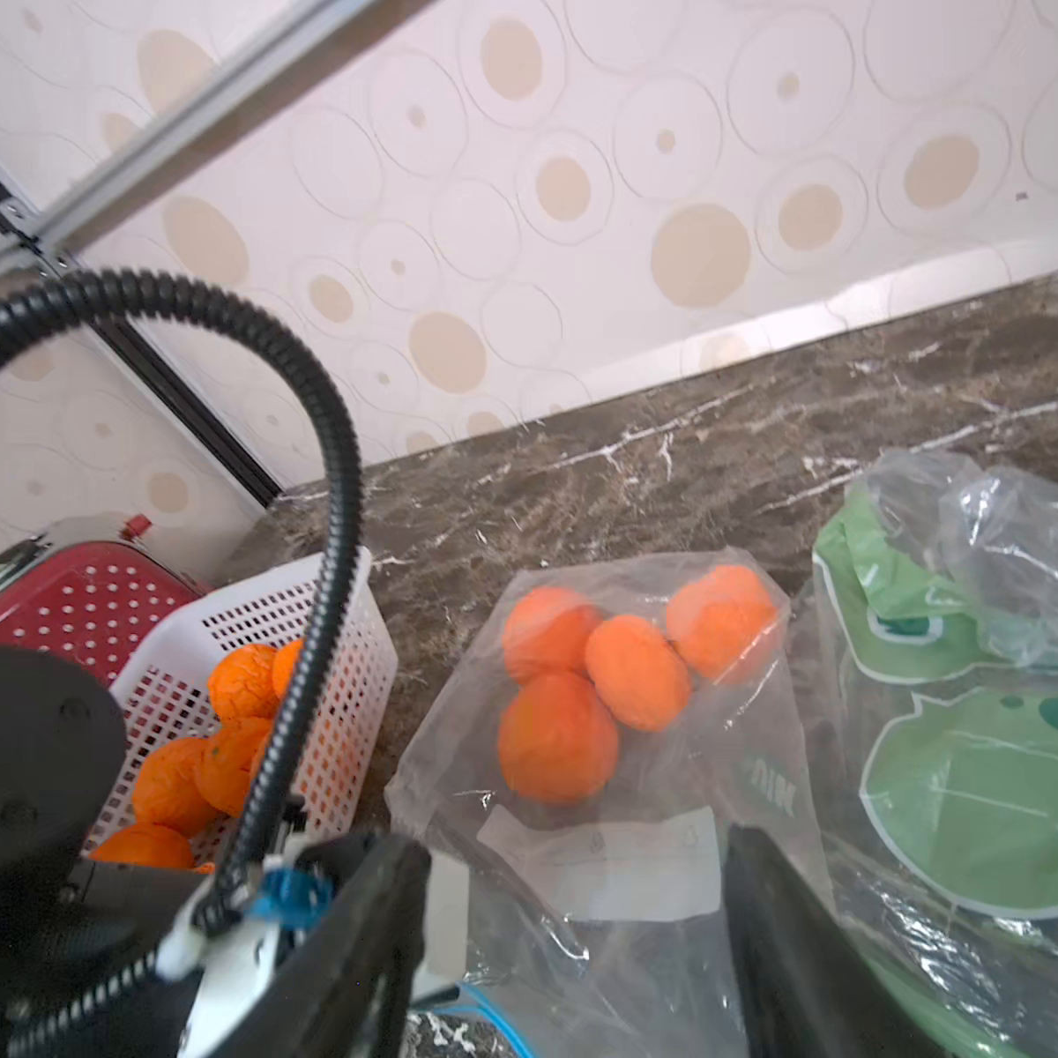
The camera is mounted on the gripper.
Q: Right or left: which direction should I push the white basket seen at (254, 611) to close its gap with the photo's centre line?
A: Right.
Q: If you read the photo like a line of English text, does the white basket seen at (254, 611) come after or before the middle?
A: Before.
